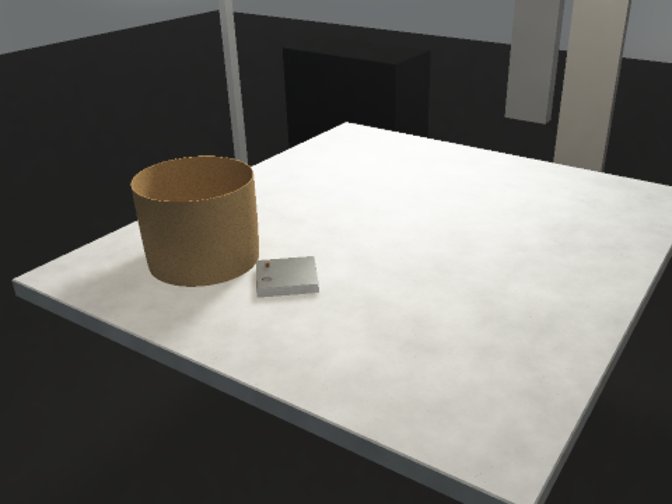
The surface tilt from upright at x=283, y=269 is 90 degrees.
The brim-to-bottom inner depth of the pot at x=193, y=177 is 12.9 cm.
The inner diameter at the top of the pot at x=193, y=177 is 17.0 cm.
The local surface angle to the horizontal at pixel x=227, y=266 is 87 degrees.
